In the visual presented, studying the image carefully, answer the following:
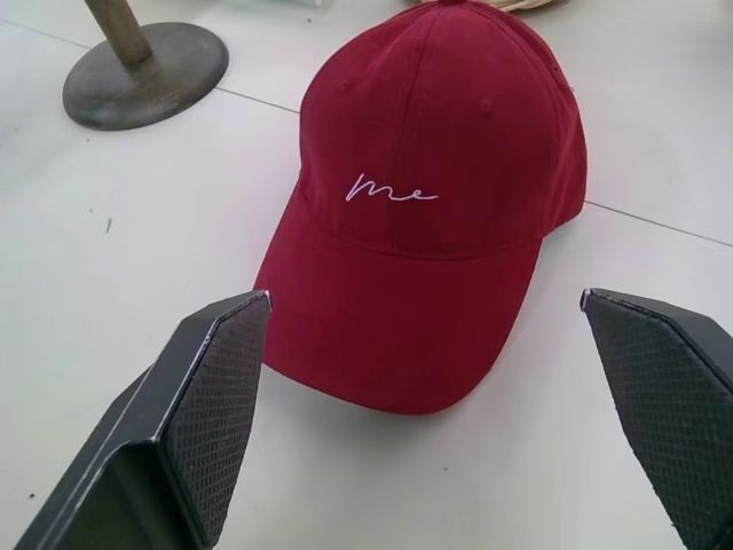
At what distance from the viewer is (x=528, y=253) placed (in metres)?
0.22

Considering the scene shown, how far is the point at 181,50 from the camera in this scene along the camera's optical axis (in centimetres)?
40.8

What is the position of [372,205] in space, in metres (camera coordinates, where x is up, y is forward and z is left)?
(0.030, 0.199, -0.005)

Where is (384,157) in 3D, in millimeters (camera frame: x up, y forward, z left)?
(49, 191, -10)

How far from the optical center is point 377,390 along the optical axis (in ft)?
0.59

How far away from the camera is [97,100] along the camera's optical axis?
0.38 m

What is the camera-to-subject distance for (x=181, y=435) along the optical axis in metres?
0.06

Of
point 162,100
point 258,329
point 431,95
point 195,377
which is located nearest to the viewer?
point 195,377

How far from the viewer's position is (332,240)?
21.6 centimetres

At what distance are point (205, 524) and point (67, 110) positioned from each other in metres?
0.43

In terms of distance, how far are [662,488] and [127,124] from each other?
40.3 cm

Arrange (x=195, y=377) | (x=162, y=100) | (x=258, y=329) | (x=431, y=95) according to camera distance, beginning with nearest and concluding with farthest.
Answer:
(x=195, y=377) → (x=258, y=329) → (x=431, y=95) → (x=162, y=100)

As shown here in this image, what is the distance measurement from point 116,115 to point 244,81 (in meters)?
0.11

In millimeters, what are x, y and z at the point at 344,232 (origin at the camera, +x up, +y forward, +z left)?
(20, 211, 8)

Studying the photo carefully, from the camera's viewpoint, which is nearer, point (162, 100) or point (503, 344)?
point (503, 344)

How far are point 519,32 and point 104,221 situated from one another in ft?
0.92

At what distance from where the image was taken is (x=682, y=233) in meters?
0.25

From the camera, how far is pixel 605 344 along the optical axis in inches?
3.77

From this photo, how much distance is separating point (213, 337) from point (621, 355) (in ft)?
0.25

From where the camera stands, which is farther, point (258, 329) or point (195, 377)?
point (258, 329)

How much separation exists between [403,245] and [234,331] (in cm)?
13.0

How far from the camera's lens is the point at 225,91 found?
1.259 feet

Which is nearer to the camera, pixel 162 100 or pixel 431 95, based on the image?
pixel 431 95
